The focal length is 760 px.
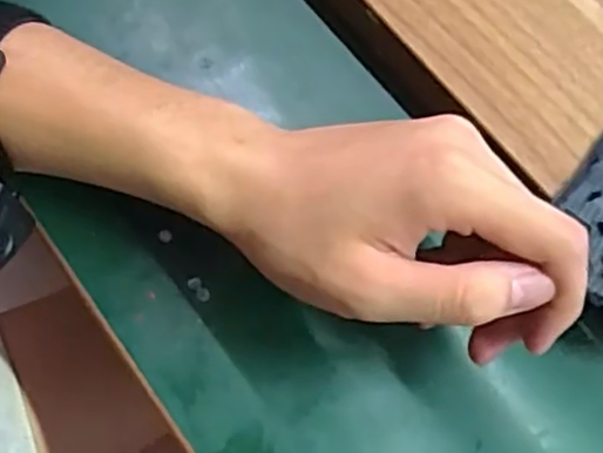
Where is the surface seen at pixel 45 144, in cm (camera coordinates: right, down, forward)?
(-10.3, -3.2, 29.3)

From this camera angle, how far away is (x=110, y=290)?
12.77 inches

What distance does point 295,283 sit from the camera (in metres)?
0.276

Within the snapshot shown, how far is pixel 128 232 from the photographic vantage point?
0.335 meters

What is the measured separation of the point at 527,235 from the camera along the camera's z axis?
9.95 inches

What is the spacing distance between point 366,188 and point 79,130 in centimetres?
11.4

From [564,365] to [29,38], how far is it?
265 millimetres

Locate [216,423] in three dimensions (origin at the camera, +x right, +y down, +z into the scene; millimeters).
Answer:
(-36, 81, 318)

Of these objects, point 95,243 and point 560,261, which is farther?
point 95,243

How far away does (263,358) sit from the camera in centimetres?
32.8

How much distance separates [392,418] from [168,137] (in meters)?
0.149

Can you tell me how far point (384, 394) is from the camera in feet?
1.079

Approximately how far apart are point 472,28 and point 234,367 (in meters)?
0.190

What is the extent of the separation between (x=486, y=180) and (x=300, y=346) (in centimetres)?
12.0

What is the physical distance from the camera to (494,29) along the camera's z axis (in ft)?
1.189

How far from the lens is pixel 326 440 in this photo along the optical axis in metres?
0.321

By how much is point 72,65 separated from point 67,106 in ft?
0.066

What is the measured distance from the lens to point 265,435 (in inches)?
12.57

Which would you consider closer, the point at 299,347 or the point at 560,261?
the point at 560,261

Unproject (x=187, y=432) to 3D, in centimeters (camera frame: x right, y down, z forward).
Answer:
(-4.8, 8.5, 31.6)
